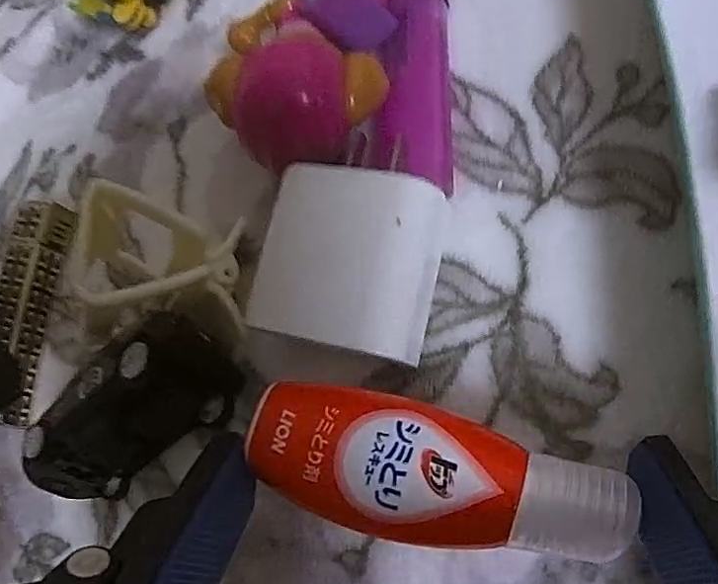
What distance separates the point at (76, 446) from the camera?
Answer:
14.8 cm.
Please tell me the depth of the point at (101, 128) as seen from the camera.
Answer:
21.2 cm.
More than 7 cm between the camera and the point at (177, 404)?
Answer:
Yes.
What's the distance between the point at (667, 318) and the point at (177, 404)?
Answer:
12.6 cm.
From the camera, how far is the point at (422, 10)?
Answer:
16.6 cm.
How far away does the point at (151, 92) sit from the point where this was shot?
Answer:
20.7 cm.
